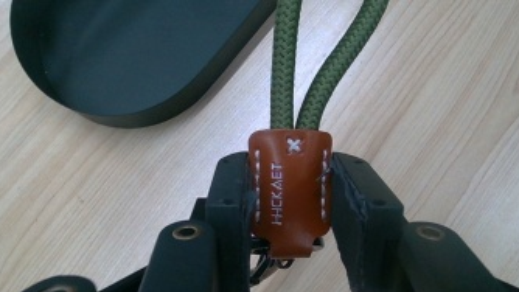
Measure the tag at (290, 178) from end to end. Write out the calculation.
Actual span: about 3.6 cm
Edge pixels: (290, 129), (290, 258)
Span in the image = 258 - 129 = 129 px
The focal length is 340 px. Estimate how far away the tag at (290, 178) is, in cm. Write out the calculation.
Distance = focal length * actual span / span in the image = 340 * 3.6 / 129 = 9.5 cm
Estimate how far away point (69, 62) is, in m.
0.26
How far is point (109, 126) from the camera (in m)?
0.25
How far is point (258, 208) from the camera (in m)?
0.10
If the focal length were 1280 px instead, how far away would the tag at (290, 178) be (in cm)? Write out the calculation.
Distance = focal length * actual span / span in the image = 1280 * 3.6 / 129 = 35.7 cm
